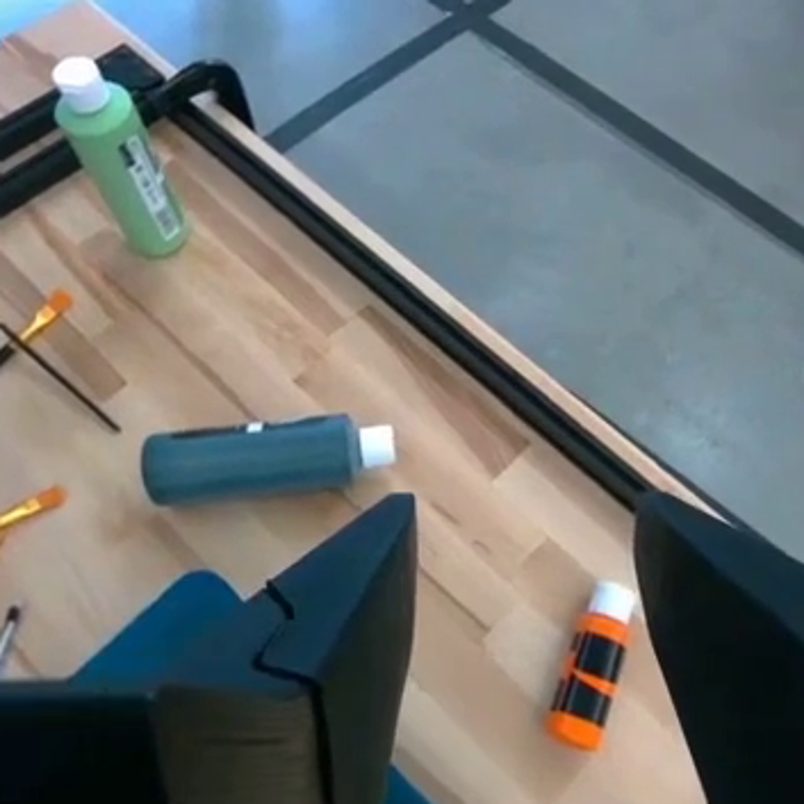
Right or left: which direction should I push the orange-and-black paint bottle at (600, 641) to widen its gap from the photo's centre line?
Right
If you had to point to where the green bottle at (99, 117) is, would you point left or right of centre?
Left
If you cut the picture in two and binned the half without the orange-and-black paint bottle at (600, 641), which half, left or right, did you bin?
Left
Nudging the green bottle at (99, 117) so it sits nearer the image's vertical centre line means moving it which way, left or right?
Right
